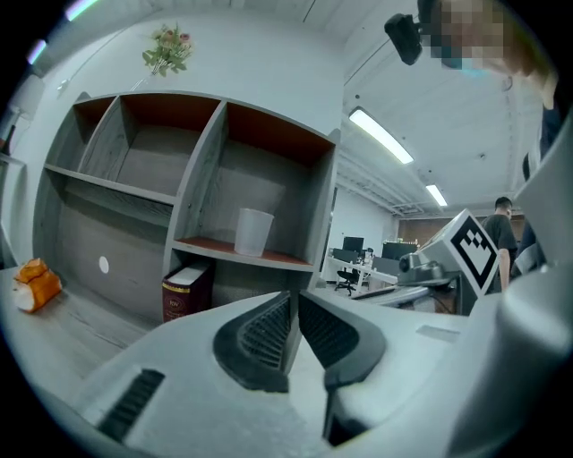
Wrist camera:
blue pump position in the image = not visible
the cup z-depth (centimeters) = 22
